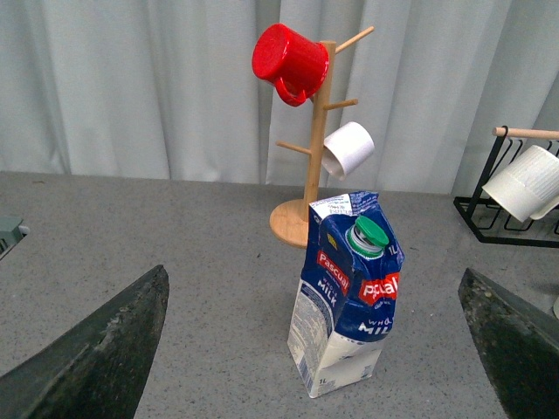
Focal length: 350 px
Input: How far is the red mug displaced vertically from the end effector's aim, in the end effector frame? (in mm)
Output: up 21
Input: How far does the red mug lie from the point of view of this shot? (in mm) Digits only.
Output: 395
